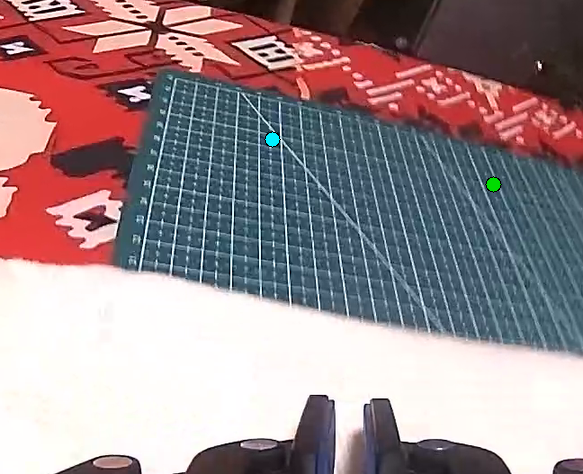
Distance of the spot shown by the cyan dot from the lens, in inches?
11.5 inches
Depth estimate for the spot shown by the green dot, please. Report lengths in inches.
12.6 inches
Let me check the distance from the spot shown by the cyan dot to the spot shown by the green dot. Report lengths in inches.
4.4 inches
